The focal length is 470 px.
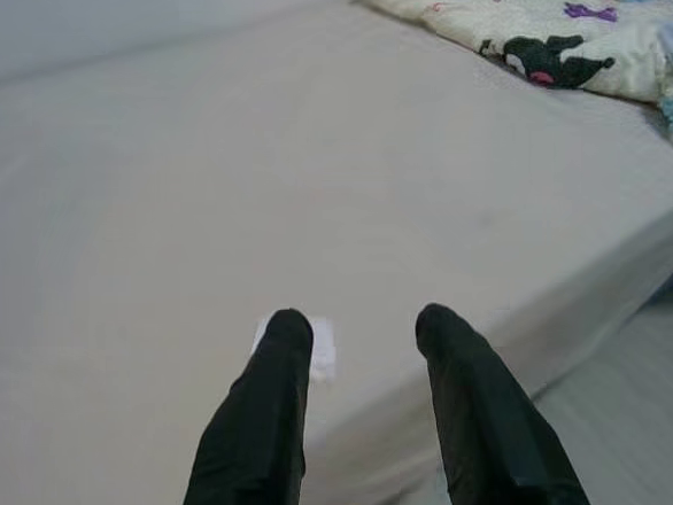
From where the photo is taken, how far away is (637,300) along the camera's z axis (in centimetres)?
78.1

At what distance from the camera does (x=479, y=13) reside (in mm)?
947

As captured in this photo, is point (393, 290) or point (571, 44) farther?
point (571, 44)

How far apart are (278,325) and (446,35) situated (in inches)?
39.58

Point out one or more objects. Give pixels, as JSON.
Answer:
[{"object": "white paper scrap", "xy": [316, 343]}]

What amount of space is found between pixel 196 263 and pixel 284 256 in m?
0.105

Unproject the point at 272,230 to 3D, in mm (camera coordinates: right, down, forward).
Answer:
(-81, -29, 593)

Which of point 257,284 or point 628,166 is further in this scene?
point 628,166

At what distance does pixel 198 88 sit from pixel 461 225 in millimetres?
543

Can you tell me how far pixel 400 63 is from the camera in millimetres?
896

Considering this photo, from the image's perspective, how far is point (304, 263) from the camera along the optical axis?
0.555 metres

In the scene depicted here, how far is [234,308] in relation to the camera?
0.514 metres

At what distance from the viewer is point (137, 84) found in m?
0.858

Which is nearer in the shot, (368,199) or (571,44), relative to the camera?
(368,199)

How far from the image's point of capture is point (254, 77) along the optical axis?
2.836 ft

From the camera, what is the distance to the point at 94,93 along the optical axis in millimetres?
842

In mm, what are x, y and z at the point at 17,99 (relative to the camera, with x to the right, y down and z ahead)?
(-580, -279, 837)

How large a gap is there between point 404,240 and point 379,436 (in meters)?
0.231
